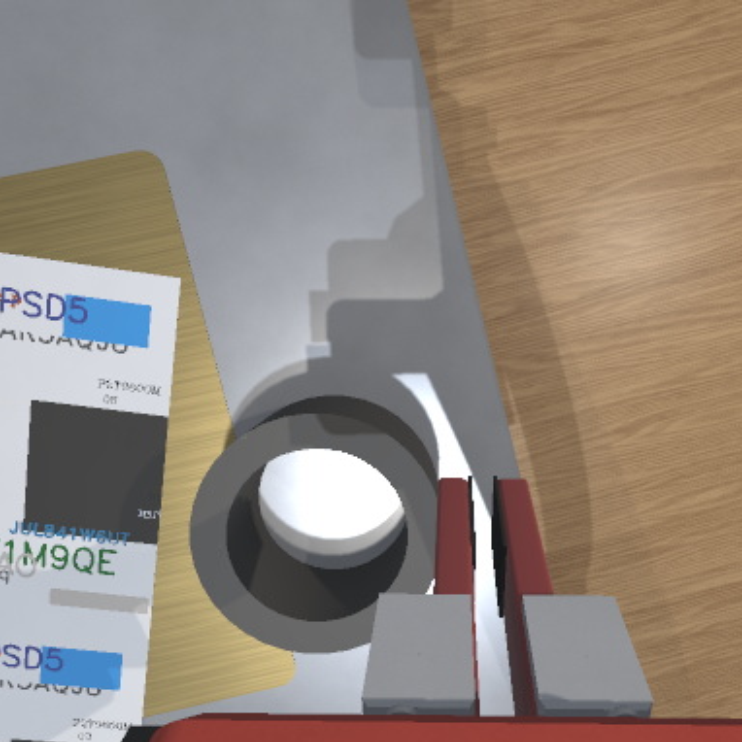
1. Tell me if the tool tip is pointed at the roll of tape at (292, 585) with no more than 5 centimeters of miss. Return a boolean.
False
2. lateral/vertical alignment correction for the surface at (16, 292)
Left by 21 centimeters, up by 4 centimeters
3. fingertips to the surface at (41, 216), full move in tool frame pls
Left by 20 centimeters, up by 8 centimeters, forward by 12 centimeters
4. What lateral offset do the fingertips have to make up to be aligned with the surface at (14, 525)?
Left by 23 centimeters
